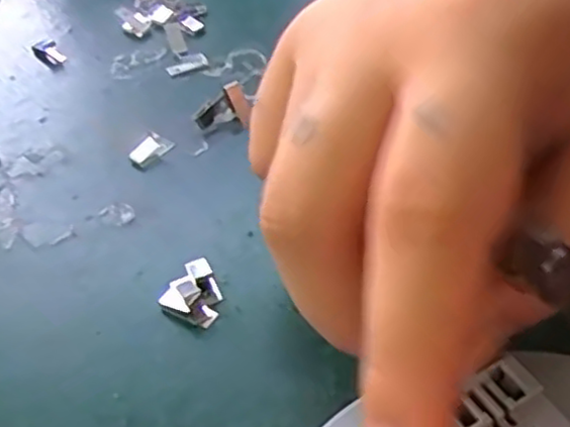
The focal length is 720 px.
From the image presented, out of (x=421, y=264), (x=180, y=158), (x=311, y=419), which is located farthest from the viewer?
(x=180, y=158)

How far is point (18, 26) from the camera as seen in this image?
0.957 feet

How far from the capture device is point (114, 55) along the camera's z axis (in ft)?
0.883

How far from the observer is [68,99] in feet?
0.830

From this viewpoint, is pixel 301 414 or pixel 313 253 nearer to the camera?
pixel 313 253

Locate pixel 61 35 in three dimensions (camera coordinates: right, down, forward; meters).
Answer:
(-0.084, -0.067, 0.282)

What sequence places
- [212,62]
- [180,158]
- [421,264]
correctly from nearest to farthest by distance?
1. [421,264]
2. [180,158]
3. [212,62]

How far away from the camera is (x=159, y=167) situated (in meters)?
0.223

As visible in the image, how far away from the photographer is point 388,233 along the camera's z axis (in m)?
0.115

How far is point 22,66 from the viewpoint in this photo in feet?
0.881

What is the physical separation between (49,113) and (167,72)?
42 millimetres

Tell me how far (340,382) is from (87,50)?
0.558ft

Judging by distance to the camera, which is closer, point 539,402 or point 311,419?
point 539,402

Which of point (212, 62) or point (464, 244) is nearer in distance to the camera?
point (464, 244)

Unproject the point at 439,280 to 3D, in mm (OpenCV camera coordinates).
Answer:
(24, 10, 110)

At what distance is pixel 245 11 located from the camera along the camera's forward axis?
290mm

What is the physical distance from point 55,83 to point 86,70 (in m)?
0.012

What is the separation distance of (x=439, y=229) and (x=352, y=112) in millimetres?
29

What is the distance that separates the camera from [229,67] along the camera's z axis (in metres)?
0.261

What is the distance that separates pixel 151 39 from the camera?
27.7 centimetres

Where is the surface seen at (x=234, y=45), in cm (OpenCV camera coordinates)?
(-1.8, -6.1, 27.0)

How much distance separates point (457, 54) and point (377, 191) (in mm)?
26
